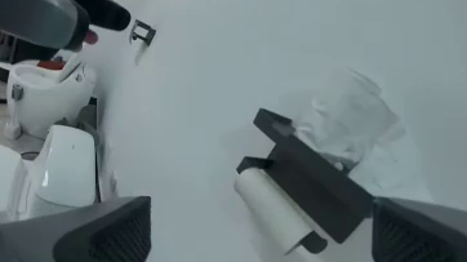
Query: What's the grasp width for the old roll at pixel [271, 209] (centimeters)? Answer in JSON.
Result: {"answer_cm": 4.3}
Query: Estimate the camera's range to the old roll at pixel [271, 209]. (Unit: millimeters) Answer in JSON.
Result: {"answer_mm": 196}
